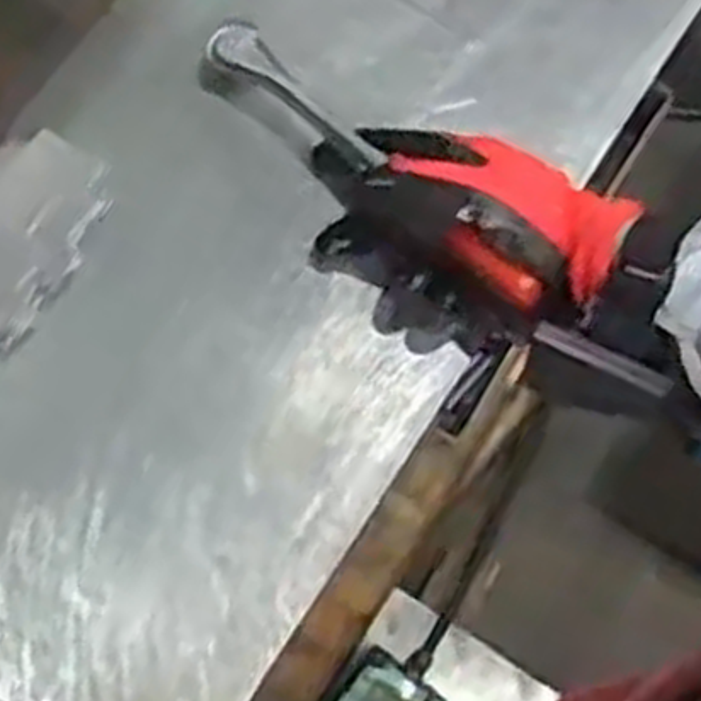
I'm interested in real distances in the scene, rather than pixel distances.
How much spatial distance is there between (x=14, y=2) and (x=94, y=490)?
0.27 metres

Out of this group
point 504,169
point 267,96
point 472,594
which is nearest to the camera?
point 504,169

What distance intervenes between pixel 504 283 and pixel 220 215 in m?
0.17

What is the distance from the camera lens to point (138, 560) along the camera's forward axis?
2.021ft

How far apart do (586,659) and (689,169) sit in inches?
29.10

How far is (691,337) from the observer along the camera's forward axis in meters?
0.53

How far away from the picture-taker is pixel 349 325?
0.65m

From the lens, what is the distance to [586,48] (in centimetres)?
69.1

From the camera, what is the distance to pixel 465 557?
1454 millimetres

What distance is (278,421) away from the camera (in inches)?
25.17

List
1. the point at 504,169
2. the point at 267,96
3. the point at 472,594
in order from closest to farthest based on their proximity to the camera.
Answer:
the point at 504,169, the point at 267,96, the point at 472,594

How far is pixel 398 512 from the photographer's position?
1373 millimetres

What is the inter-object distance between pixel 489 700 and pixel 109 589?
876 millimetres

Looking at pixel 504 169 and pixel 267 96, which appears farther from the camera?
pixel 267 96

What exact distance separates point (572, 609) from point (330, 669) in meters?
0.32

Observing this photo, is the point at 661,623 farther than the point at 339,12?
Yes

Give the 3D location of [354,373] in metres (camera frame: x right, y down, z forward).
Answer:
(0.002, 0.011, 0.639)

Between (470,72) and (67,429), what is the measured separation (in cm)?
27.4

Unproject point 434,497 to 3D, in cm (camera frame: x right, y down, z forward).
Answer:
(9.0, 15.6, 140.7)

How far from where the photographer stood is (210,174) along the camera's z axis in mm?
681

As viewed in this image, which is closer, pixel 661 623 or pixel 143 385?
pixel 143 385

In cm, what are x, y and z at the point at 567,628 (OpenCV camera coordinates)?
(24.5, 31.3, 148.7)

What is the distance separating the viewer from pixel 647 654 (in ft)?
4.96
